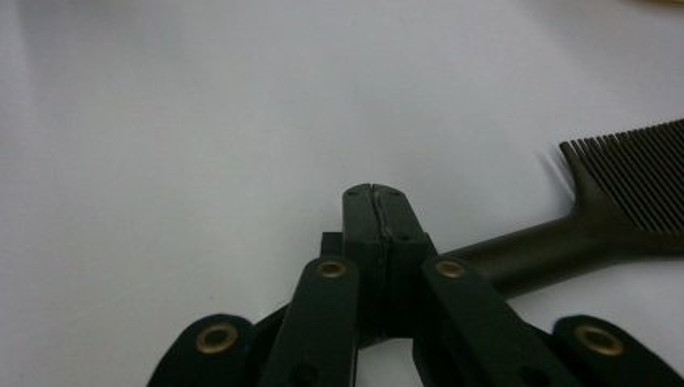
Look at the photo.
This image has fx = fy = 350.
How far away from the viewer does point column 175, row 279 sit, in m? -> 0.118 meters.
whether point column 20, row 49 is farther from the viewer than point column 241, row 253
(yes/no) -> Yes.
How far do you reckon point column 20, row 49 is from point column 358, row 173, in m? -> 0.168 meters.
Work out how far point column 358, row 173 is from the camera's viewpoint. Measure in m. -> 0.133 meters.
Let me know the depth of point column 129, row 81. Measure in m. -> 0.153 meters.
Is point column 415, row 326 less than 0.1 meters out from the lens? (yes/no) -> Yes.
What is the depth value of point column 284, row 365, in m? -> 0.048 meters.
